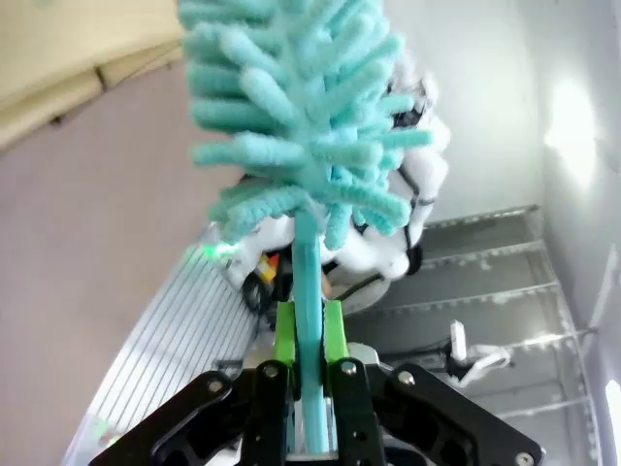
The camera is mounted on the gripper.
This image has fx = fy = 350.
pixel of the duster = (300, 107)
